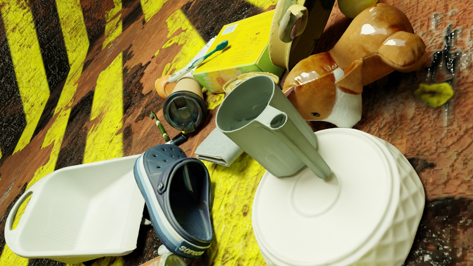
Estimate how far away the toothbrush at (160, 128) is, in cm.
85.0
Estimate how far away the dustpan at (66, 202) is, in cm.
66.2
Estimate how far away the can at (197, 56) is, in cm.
83.7
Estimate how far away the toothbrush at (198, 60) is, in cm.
74.3
